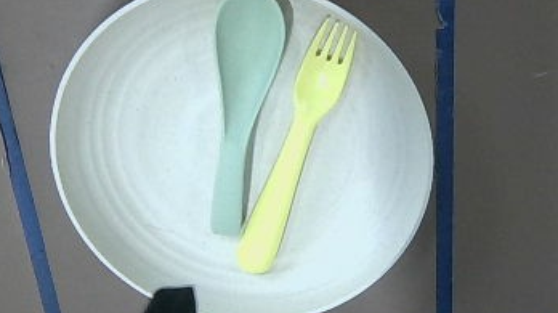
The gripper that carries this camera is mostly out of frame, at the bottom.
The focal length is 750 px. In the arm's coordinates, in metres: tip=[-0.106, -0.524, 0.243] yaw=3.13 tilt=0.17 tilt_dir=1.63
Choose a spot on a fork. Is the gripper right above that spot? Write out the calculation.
Fork: pixel (324, 71)
Where the gripper would land: (392, 23)
Offset right in the image: about -0.036 m
Offset up in the image: about -0.020 m
Image right, in the arm's axes = (cos(yaw), sin(yaw)) = (cos(3.13), sin(3.13)) = (-1.000, 0.012)
Image up, in the arm's axes = (-sin(yaw), cos(yaw)) = (-0.012, -1.000)
Move = offset right * image right + offset up * image up = -0.036 * (-1.000, 0.012) + (-0.020) * (-0.012, -1.000) = (0.036, 0.020) m
Target = tip + move = (-0.106, -0.524) + (0.036, 0.020) = (-0.070, -0.504) m
Length of the move = sqrt(0.036^2 + 0.020^2) = 0.041 m
Lined up (within 0.02 m)? 0.041 >= 0.02, so no
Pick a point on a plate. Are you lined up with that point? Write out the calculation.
Plate: pixel (135, 138)
Where the gripper would land: (392, 23)
Offset right in the image: about -0.140 m
Offset up in the image: about -0.060 m
Image right, in the arm's axes = (cos(yaw), sin(yaw)) = (cos(3.13), sin(3.13)) = (-1.000, 0.012)
Image up, in the arm's axes = (-sin(yaw), cos(yaw)) = (-0.012, -1.000)
Move = offset right * image right + offset up * image up = -0.140 * (-1.000, 0.012) + (-0.060) * (-0.012, -1.000) = (0.141, 0.058) m
Target = tip + move = (-0.106, -0.524) + (0.141, 0.058) = (0.035, -0.466) m
Length of the move = sqrt(0.141^2 + 0.058^2) = 0.152 m
Lined up (within 0.02 m)? 0.152 >= 0.02, so no
